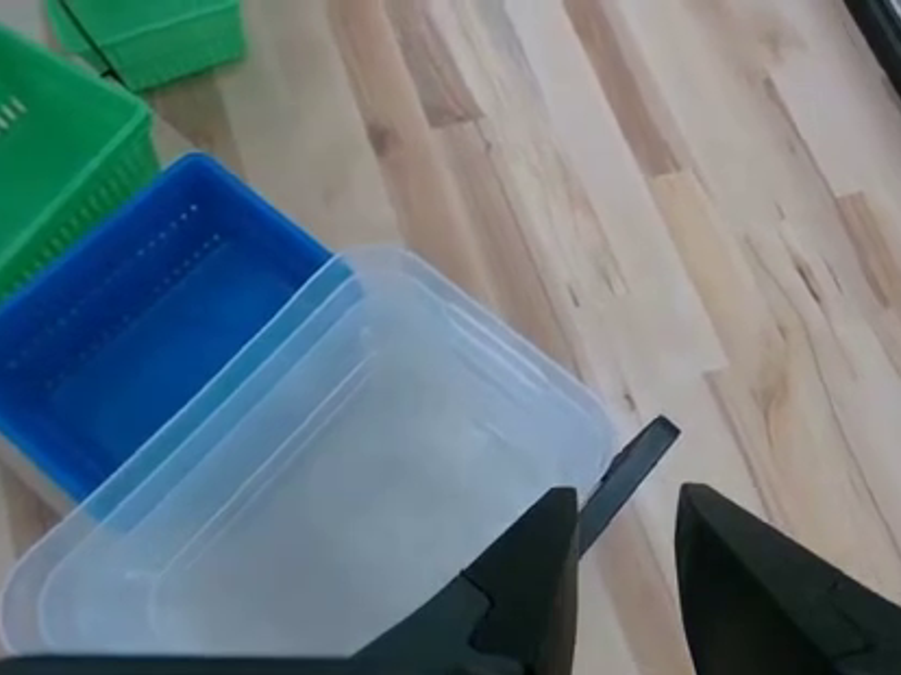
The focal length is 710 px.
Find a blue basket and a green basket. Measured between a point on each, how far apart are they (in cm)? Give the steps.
Blue basket: at (81, 366), depth: about 37.0 cm
Green basket: at (164, 40), depth: about 45.2 cm
Difference across the image: about 21.4 cm
Depth difference = 45.2 - 37.0 = 8.2 cm
Straight-line distance = sqrt(difference across the image^2 + depth difference^2) = sqrt(21.4^2 + 8.2^2) = 22.9 cm
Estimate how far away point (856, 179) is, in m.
0.530
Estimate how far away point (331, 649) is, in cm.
35.8
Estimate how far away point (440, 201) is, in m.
0.490
